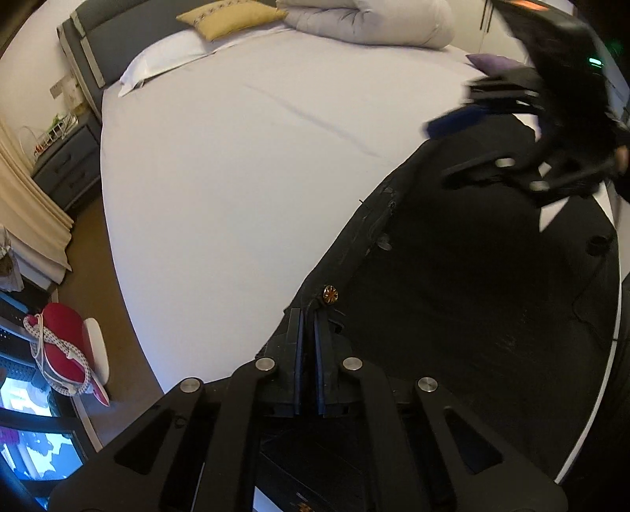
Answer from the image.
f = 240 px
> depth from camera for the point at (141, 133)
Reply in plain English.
Along the camera's viewing axis, the point at (141, 133) is 434 millimeters out.
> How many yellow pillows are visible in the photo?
There is one yellow pillow.
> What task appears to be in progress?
Handling a black garment using grippers.
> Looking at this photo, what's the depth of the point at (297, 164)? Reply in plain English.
The camera sees the point at (297, 164) at a depth of 344 millimeters.
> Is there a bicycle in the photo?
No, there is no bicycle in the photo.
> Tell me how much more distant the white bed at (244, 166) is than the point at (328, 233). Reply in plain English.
Subtracting the depth of the point at (328, 233) from that of the white bed at (244, 166) gives 61 millimeters.
